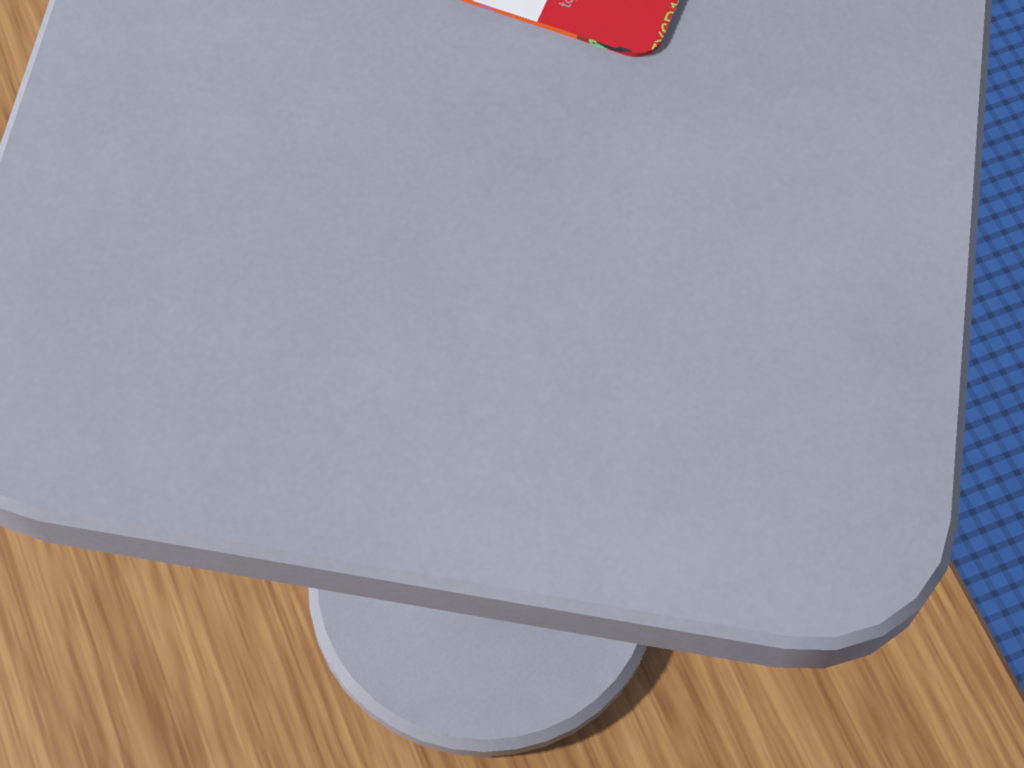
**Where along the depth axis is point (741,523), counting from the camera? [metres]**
0.190m

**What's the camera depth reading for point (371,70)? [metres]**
0.212m

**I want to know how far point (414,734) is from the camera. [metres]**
0.388m

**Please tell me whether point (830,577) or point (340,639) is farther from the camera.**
point (340,639)

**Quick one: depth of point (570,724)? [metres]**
0.390m

